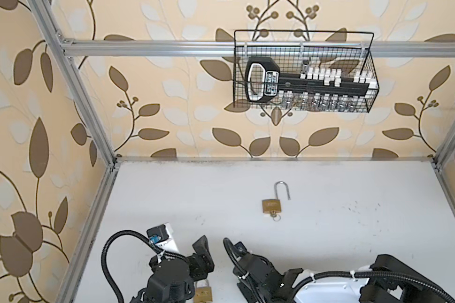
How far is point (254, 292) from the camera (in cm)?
72.0
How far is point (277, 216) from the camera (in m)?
1.068
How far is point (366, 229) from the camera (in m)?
1.044
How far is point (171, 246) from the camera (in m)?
0.686
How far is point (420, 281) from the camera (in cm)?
47.3
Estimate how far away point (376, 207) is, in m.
1.098
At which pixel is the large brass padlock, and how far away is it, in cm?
(269, 204), 108.4 cm
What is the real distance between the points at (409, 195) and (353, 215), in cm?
20.7
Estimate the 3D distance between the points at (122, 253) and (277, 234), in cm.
48.8
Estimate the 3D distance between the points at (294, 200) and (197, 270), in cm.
49.6
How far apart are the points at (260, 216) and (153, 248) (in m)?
0.480
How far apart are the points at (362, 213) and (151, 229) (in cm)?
67.8
